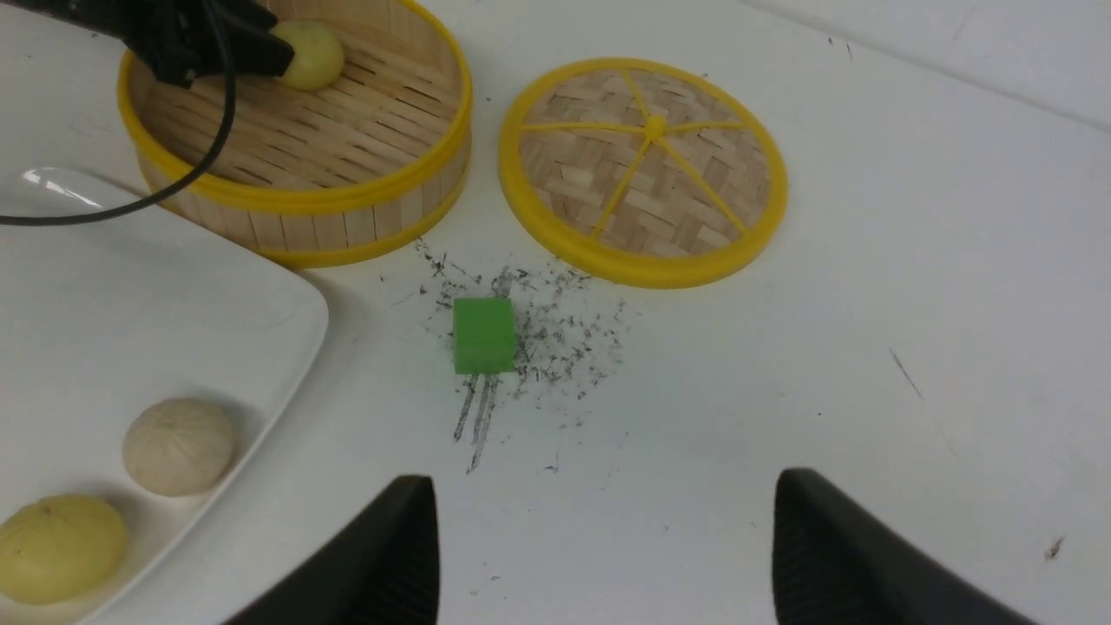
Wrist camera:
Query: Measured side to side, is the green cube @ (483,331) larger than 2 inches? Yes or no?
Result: no
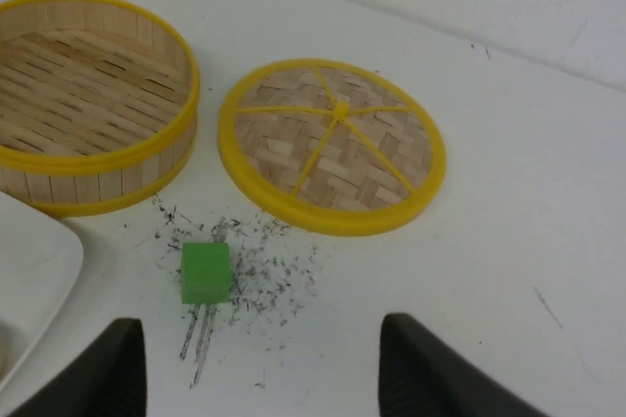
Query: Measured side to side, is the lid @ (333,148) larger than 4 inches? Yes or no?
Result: yes
